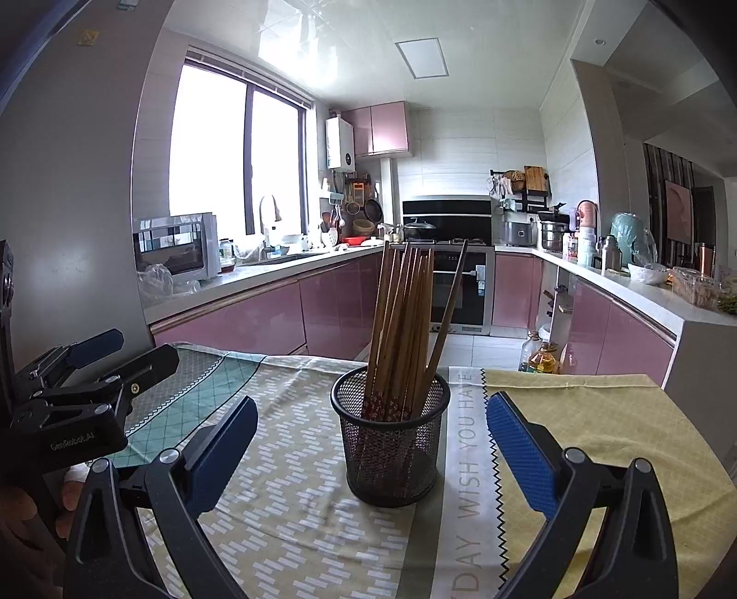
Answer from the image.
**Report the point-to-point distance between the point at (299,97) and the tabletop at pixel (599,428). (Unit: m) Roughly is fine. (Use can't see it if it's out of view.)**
2.8m.

